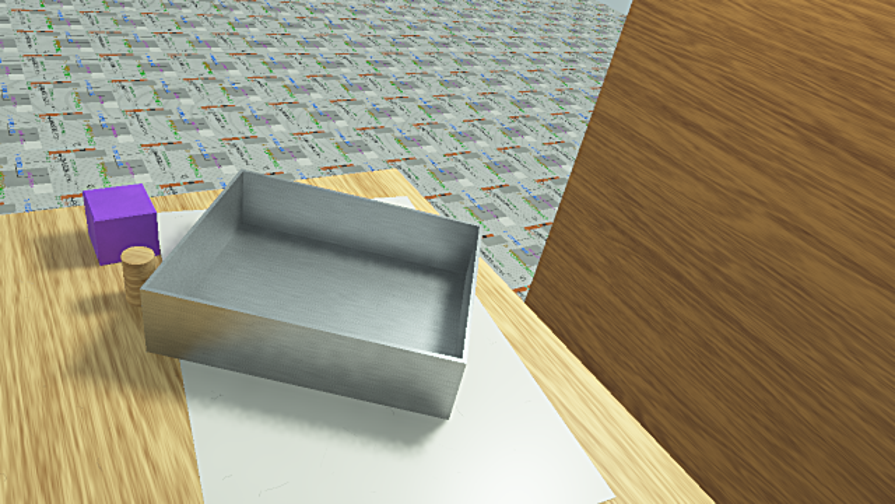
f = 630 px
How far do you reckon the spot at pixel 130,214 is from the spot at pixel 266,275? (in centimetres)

12.0

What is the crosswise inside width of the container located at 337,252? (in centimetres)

17.7

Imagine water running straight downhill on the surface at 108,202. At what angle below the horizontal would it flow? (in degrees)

0

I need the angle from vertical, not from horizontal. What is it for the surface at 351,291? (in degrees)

90

